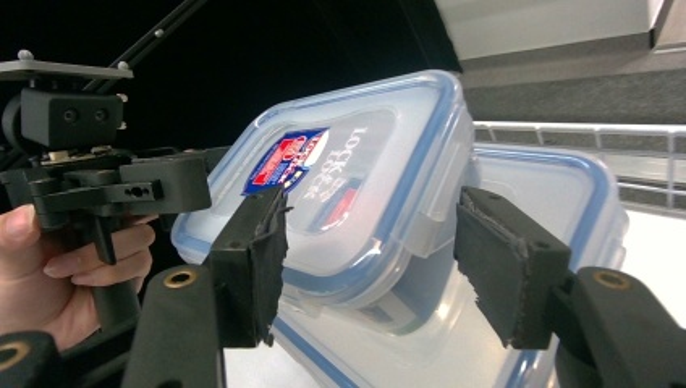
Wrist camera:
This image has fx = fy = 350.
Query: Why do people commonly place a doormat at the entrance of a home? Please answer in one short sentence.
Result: A doormat allows people to wipe dirt from their shoes before entering.
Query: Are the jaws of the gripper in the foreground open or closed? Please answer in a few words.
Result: The jaws are open
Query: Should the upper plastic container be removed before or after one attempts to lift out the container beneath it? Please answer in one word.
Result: Before
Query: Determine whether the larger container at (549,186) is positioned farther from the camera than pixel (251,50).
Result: No.
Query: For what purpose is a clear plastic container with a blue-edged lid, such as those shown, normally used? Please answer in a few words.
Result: Storing food
